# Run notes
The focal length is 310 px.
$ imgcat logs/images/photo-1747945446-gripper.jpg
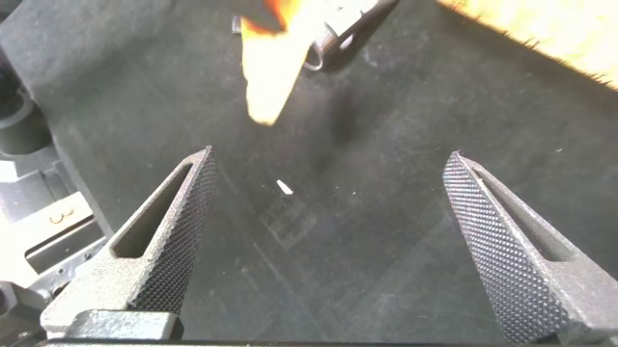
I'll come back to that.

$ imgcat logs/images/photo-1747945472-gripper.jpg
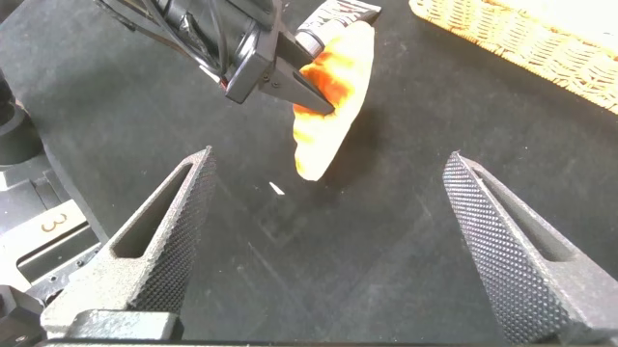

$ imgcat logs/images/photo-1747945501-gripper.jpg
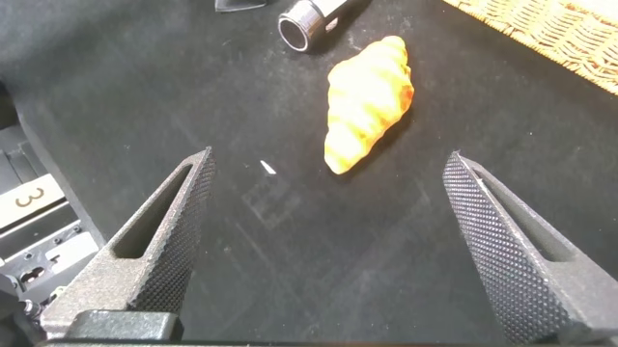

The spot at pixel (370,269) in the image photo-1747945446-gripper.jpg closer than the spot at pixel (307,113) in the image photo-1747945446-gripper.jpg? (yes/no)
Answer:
Yes.
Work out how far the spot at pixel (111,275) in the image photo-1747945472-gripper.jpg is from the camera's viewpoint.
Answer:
About 8 centimetres.
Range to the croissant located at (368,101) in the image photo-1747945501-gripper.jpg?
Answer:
About 29 centimetres.
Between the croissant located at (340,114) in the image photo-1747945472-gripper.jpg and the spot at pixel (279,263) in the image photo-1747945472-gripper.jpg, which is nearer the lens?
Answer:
The croissant located at (340,114) in the image photo-1747945472-gripper.jpg.
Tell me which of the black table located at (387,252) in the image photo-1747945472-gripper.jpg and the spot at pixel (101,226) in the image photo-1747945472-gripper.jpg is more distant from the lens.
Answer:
The spot at pixel (101,226) in the image photo-1747945472-gripper.jpg.
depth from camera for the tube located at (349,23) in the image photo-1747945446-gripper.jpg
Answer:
About 34 centimetres.
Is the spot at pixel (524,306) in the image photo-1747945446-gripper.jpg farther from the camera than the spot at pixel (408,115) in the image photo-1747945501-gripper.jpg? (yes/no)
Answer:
No.
